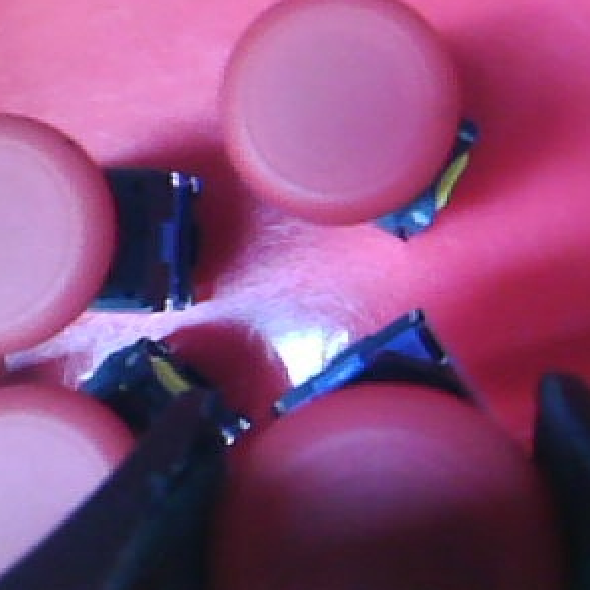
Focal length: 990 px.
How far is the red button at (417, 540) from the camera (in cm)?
9.6
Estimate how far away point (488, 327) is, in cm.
22.7
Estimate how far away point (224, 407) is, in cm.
22.1
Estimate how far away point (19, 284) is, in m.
0.157
